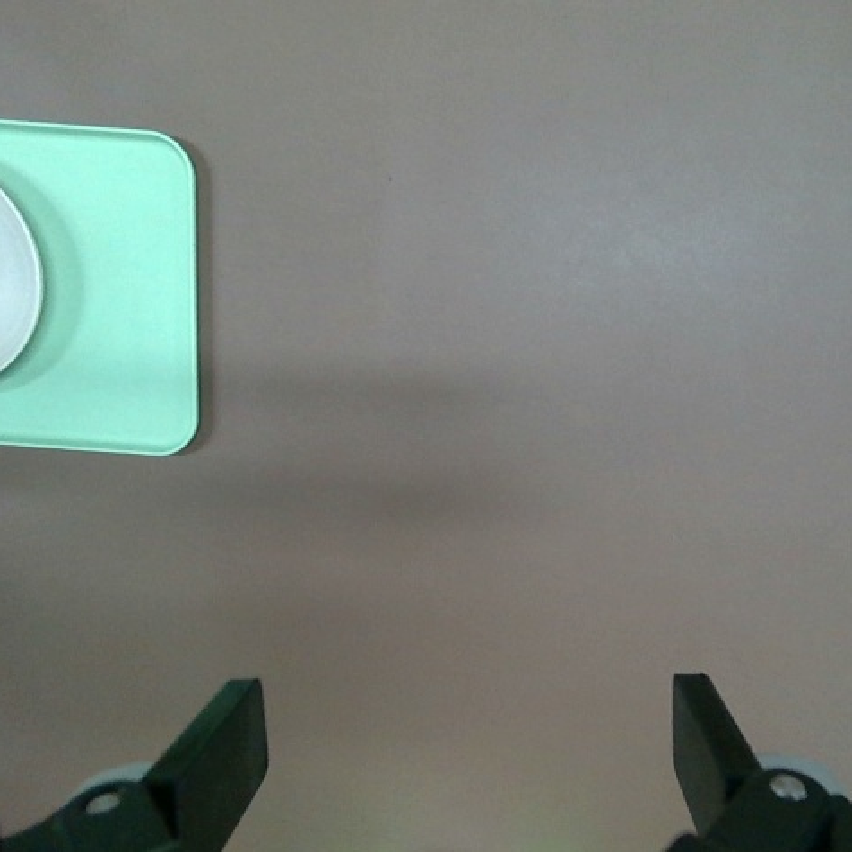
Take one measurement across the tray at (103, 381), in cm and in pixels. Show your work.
True size ≈ 26.6 cm
Opposite edges: (68, 126), (68, 447)
Size in the image = 447 - 126 = 321 px
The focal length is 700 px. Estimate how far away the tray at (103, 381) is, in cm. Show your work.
Distance = focal length × true size / size in the image = 700 × 26.6 / 321 = 58.0 cm
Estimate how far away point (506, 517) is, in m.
0.615
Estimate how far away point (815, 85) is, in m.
0.540
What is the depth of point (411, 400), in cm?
59.5
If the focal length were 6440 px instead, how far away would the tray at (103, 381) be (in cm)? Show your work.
Distance = focal length × true size / size in the image = 6440 × 26.6 / 321 = 533.7 cm
